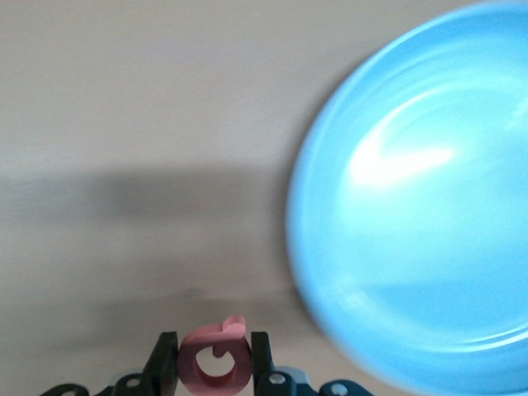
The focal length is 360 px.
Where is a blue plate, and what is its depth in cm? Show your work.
Location: (409, 198)
Edges: (407, 34), (407, 388)
Apparent size = 388 − 34 = 354 px
True size ≈ 18.4 cm
Distance from the camera = focal length × true size ÷ apparent size = 360 × 18.4 ÷ 354 = 18.7 cm
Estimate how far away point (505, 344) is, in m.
0.197
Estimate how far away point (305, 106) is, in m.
0.195
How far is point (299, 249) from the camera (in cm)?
18.9
